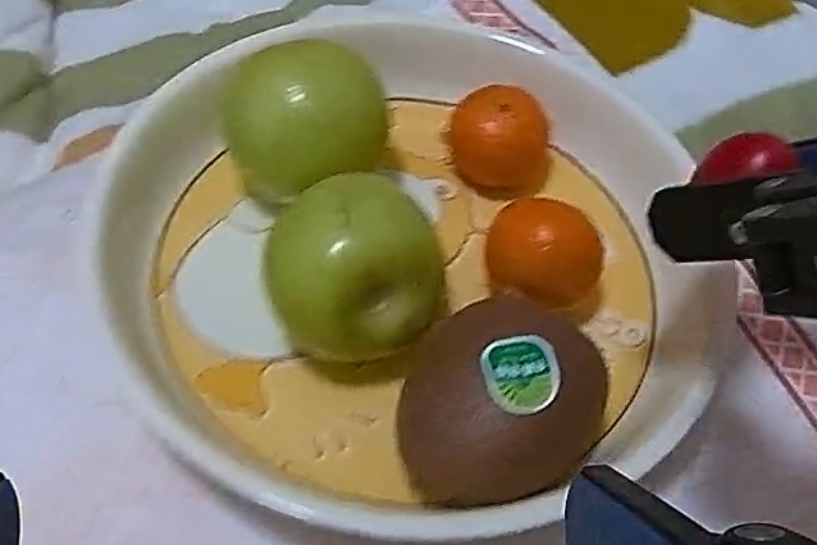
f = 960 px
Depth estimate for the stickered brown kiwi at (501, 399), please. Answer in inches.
9.3in

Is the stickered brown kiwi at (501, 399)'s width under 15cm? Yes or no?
yes

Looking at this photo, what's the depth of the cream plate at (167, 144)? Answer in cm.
32.3cm

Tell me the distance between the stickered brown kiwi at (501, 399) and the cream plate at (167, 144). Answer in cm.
14.9cm

